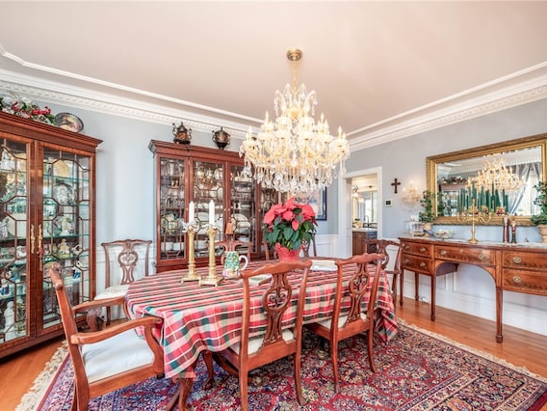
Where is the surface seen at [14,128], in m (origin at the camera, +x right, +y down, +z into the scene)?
(-2.13, -0.63, 2.25)

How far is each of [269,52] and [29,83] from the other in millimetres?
2450

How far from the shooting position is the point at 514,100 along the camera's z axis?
2.77m

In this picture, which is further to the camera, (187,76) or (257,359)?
(187,76)

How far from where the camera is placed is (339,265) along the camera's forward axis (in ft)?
5.54

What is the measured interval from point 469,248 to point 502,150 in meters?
1.20

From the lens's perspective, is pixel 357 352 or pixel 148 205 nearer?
pixel 357 352

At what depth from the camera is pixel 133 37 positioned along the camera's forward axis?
6.94ft

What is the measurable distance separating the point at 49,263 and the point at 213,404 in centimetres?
204

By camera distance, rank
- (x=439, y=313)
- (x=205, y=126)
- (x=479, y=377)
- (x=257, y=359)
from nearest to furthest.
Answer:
(x=257, y=359), (x=479, y=377), (x=439, y=313), (x=205, y=126)

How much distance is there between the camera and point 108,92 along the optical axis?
119 inches

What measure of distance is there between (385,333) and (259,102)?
2.86m

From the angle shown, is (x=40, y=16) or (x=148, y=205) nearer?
(x=40, y=16)

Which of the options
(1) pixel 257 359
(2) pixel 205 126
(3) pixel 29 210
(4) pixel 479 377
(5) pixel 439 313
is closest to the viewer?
(1) pixel 257 359

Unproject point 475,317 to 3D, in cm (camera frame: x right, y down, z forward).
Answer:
(239, 133, 304)

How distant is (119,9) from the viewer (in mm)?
1835

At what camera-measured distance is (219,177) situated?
3557 millimetres

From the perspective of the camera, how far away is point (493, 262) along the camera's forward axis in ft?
8.34

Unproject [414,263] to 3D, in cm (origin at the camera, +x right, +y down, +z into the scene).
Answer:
(176, 72, 321)

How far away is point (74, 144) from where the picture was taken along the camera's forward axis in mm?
2651

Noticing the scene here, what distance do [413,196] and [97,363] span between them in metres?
3.83

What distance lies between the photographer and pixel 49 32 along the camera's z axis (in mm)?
2084

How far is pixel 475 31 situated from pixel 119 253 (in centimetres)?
403
